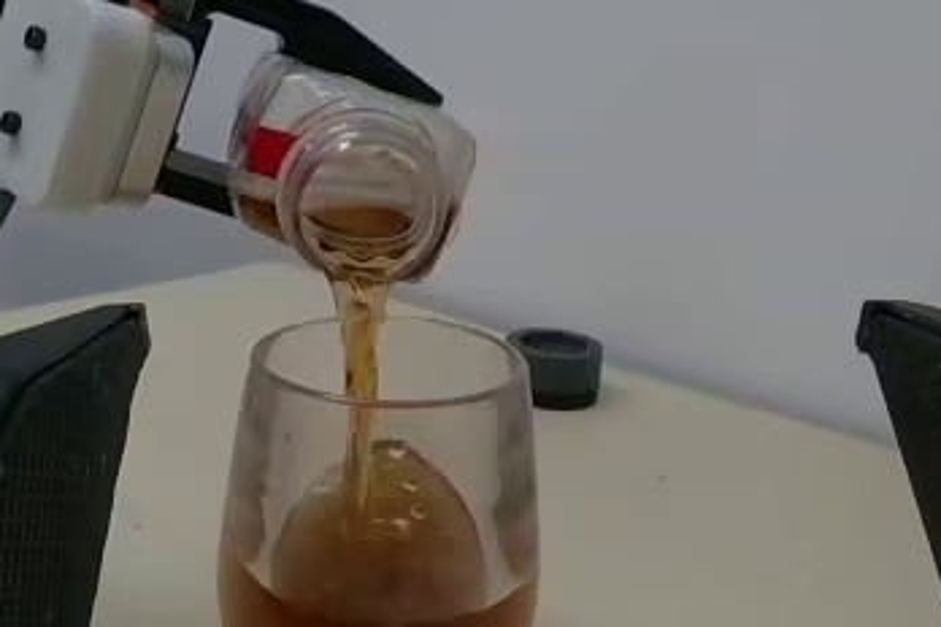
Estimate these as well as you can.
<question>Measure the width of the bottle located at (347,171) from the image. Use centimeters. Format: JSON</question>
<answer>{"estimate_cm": 5.6}</answer>
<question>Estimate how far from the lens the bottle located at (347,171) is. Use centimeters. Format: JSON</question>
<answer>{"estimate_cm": 23.2}</answer>
